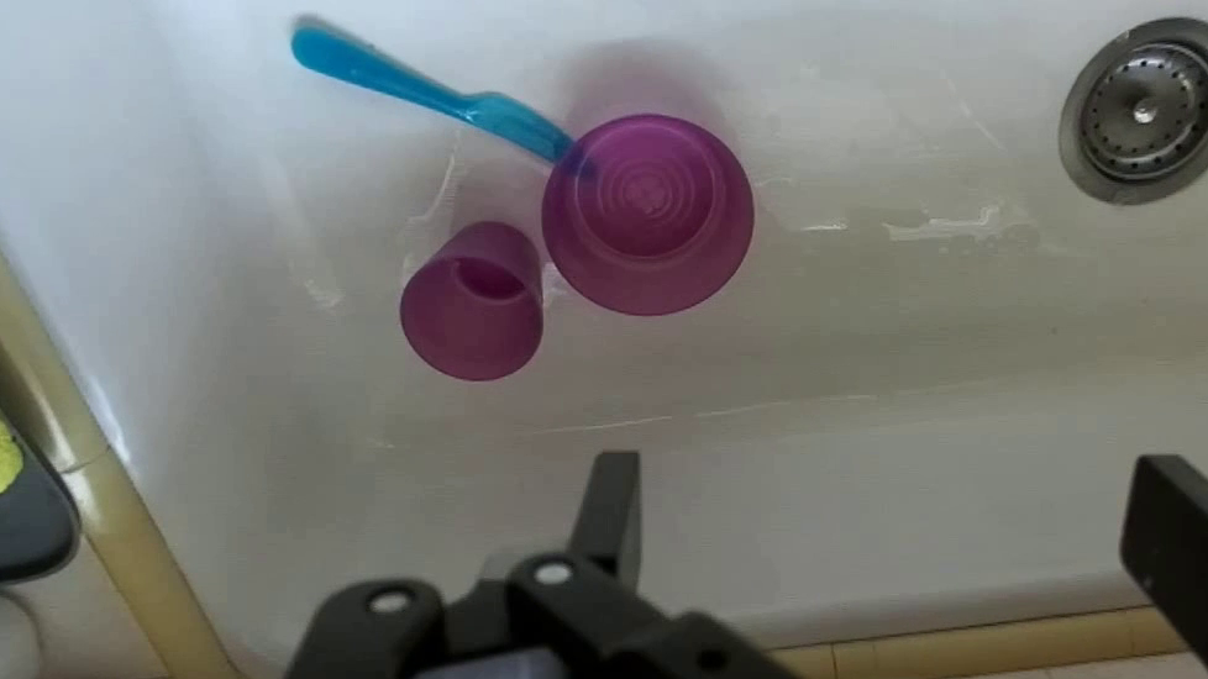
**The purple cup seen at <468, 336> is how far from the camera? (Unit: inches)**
20.7 inches

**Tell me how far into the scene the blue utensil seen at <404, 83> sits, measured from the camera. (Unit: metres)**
0.500 metres

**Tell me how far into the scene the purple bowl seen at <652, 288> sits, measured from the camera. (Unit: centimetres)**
54.9 centimetres

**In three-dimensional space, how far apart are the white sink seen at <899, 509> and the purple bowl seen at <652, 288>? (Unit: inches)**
8.3 inches

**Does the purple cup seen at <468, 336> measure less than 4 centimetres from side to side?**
no

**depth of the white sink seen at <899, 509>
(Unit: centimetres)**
58.1 centimetres

